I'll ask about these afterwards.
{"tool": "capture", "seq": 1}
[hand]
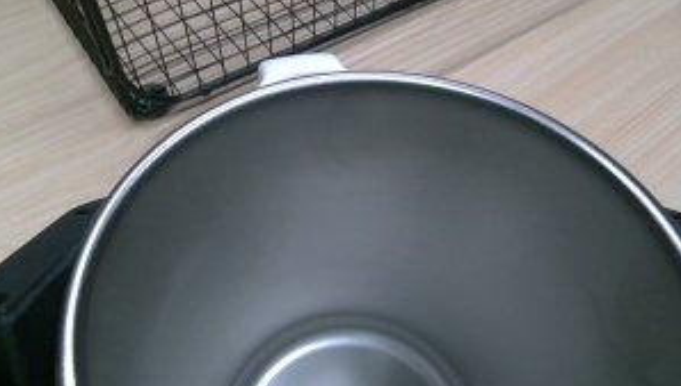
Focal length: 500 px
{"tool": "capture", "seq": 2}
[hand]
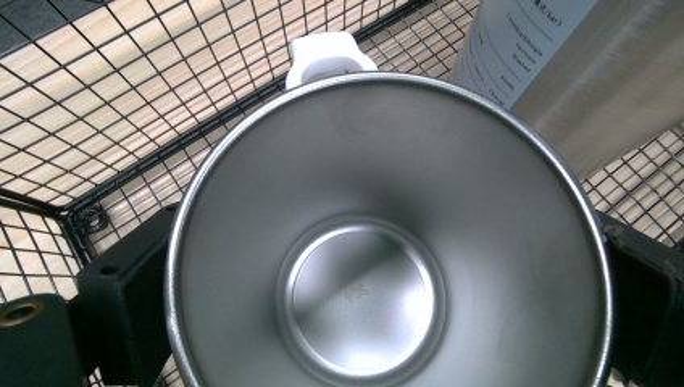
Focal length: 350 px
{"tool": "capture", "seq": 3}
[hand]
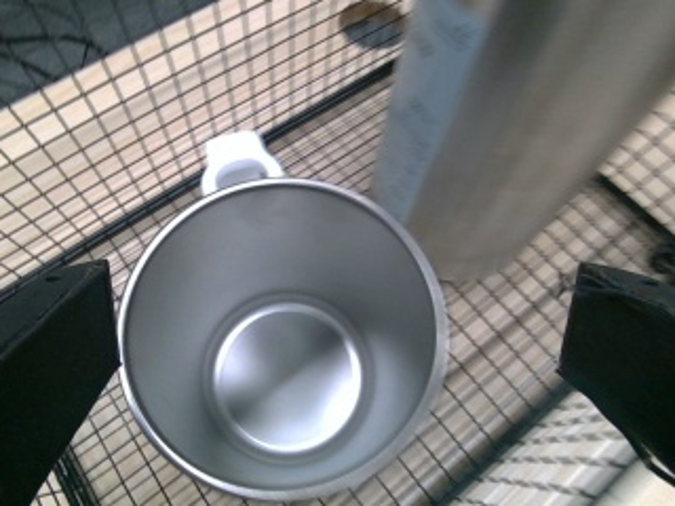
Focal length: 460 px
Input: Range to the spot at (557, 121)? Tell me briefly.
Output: 13.5 cm from the camera.
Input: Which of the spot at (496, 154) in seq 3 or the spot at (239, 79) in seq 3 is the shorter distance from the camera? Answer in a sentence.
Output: The closer one is the spot at (496, 154) in seq 3.
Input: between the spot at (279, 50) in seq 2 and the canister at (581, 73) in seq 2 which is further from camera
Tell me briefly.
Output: The spot at (279, 50) in seq 2, I'd say.
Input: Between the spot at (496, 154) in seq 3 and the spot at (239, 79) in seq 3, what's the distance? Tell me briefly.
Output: About 20.1 cm, straight-line.
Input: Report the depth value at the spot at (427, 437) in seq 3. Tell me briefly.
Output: Approximately 21.5 cm.
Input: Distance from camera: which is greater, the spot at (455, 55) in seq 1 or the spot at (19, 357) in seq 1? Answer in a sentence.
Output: The spot at (455, 55) in seq 1 is more distant.
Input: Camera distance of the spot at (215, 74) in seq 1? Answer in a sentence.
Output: Its depth is about 24.7 cm.
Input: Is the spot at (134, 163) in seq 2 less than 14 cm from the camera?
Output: nope
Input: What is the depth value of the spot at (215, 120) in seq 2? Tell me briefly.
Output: 19.7 cm or so.
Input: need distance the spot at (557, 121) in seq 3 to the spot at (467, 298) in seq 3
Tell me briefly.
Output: Roughly 12.5 cm in a straight line.
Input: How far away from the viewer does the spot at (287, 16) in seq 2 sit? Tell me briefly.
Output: Depth: 22.4 cm.
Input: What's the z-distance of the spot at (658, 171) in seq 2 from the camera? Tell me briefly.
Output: Around 19.5 cm.
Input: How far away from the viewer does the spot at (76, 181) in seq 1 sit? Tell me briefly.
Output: 20.8 cm from the camera.
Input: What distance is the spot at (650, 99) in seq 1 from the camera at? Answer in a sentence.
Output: I'd estimate 25.1 cm.
